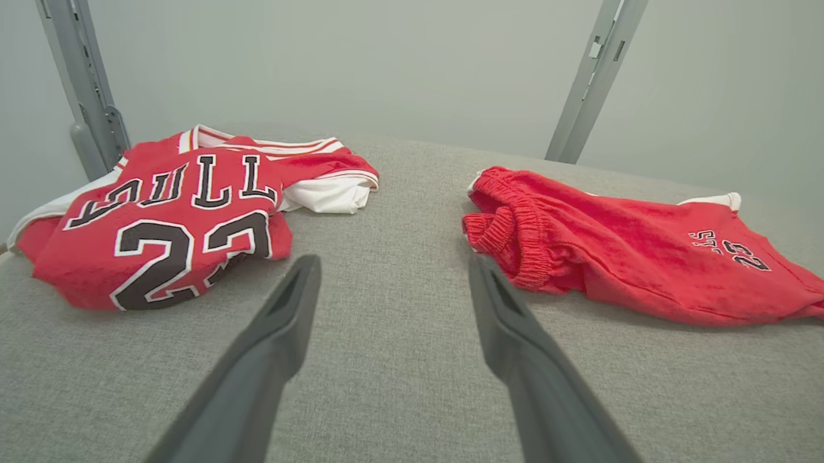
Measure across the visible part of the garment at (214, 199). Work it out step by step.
Physical size ≈ 27.2 cm
Edges: (37, 277), (341, 144)
Apparent size = √((341 − 37)² + (277 − 144)²) = 332 px
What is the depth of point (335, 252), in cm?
28.9
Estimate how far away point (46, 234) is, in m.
0.238
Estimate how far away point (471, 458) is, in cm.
19.2
